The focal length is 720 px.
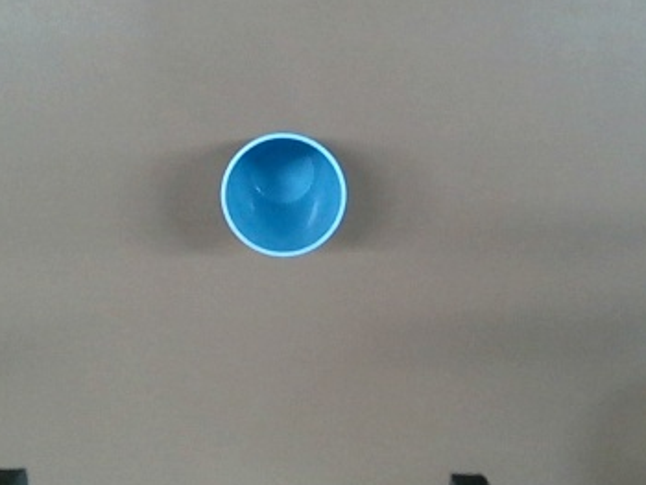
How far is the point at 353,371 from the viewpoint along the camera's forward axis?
59.3 cm

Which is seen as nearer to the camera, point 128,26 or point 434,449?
point 128,26

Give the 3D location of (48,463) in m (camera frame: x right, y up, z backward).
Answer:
(-0.233, -0.188, -0.598)

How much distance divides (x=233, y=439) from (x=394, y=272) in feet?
0.645

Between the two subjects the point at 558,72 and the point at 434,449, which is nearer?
the point at 558,72

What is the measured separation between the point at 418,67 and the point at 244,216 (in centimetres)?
17.5

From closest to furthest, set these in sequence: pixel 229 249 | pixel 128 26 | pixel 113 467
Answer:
pixel 128 26 < pixel 229 249 < pixel 113 467

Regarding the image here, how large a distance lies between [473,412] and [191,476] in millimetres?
246

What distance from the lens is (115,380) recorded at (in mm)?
583

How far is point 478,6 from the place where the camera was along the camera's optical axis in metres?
0.529

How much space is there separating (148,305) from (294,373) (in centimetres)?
13.1

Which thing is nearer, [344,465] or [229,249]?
[229,249]

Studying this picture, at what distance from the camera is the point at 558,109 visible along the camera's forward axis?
1.808 ft

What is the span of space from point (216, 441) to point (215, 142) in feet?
0.826

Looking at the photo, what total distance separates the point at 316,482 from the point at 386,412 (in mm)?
88

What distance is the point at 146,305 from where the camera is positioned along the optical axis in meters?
0.569

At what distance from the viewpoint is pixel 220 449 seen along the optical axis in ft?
1.980

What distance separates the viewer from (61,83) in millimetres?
524

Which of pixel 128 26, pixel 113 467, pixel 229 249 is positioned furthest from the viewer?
pixel 113 467

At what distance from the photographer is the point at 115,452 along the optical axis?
599 millimetres

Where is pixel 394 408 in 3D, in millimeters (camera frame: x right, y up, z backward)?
(59, -139, -603)

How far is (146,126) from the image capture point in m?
0.535

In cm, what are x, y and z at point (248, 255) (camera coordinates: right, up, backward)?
(-6.0, -1.0, -56.4)
